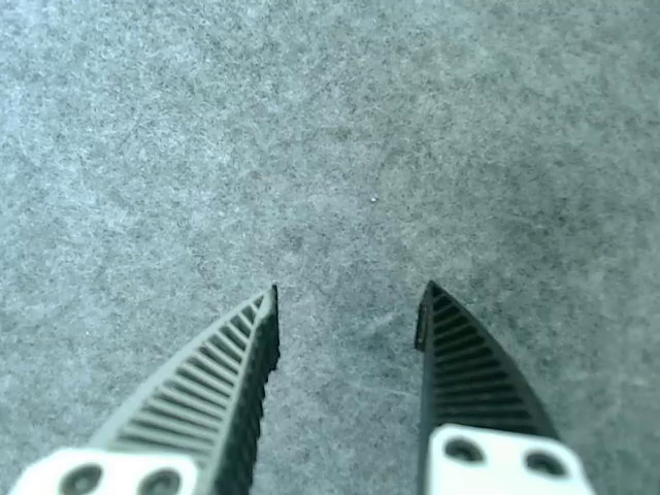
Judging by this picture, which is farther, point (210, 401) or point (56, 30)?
point (56, 30)

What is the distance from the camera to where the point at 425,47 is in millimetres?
175

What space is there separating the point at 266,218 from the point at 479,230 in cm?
7.8

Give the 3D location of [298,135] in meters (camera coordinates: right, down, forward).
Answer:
(-0.011, -0.043, 0.172)

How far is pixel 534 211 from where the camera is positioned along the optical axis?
0.172 meters

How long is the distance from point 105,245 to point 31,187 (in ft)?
0.114

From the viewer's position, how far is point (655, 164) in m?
0.175

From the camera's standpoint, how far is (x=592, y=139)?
0.174m

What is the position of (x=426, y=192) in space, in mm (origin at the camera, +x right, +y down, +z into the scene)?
(36, -22, 172)

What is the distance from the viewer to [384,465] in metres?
0.167

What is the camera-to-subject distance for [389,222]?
17.1 centimetres

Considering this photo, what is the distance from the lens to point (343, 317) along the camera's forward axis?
169 millimetres

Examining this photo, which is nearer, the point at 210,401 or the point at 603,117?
the point at 210,401

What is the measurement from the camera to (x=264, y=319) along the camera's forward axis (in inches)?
4.59

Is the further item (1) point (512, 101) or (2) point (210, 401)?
(1) point (512, 101)

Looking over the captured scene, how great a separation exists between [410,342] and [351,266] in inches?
1.38

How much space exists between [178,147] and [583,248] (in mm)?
153

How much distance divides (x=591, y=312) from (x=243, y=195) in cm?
13.5

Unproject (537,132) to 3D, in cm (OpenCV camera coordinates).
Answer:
(7.8, -4.4, 17.3)

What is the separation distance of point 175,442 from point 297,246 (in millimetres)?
97

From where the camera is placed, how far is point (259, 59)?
0.173 metres
